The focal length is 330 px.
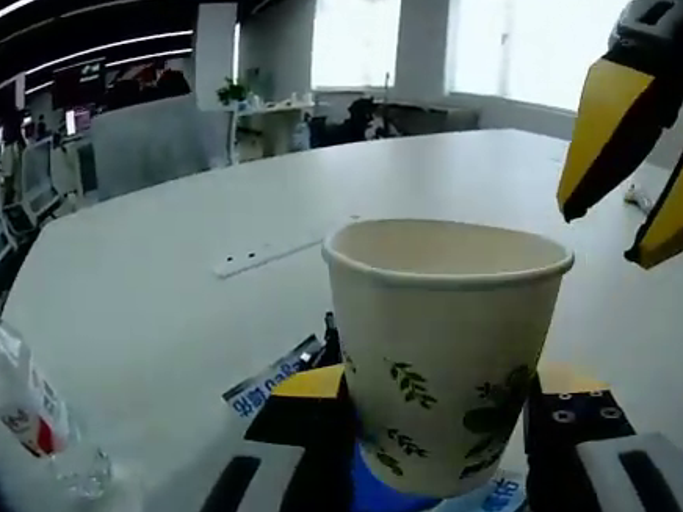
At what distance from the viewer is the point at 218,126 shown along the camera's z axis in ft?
5.57

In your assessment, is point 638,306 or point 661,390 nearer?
point 661,390

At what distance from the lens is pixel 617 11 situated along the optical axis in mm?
1155

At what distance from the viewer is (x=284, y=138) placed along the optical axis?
349.5 cm

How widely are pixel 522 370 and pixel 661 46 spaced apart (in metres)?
0.11

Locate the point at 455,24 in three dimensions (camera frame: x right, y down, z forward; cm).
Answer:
(85.9, -199.8, 222.2)

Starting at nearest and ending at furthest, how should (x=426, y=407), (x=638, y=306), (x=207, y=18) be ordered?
(x=426, y=407) → (x=638, y=306) → (x=207, y=18)

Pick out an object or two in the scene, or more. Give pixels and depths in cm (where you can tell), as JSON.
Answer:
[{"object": "paper cup", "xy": [442, 359], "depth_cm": 7.2}, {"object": "white table", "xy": [412, 179], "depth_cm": 75.3}, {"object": "white power strip", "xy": [263, 257], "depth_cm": 46.0}, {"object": "clear water bottle", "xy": [27, 412]}]

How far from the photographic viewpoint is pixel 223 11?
13.632 feet

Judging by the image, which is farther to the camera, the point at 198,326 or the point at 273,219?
the point at 273,219

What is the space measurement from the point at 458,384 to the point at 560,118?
247.9cm

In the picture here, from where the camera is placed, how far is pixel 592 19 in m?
1.33

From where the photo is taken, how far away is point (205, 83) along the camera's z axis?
4539 mm

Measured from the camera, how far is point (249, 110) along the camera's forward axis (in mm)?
2938

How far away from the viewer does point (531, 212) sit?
1.842ft

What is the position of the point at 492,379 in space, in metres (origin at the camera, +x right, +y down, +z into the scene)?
(0.036, 0.032, 0.073)

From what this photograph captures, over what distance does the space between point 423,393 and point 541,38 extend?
105.88 inches

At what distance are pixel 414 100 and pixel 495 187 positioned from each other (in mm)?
2371
